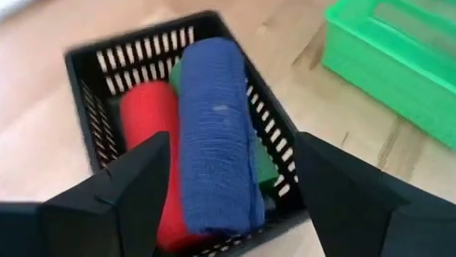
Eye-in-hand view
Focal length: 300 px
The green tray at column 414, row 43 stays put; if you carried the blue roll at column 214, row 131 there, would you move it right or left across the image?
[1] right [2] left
1
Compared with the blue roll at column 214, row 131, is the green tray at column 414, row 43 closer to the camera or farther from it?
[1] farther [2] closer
1
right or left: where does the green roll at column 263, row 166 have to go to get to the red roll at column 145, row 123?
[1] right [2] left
2
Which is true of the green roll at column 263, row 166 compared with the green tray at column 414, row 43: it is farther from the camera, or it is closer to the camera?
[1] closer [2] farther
1
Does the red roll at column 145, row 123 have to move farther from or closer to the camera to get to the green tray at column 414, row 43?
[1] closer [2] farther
2
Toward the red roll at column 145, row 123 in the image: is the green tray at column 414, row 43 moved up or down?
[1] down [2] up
1
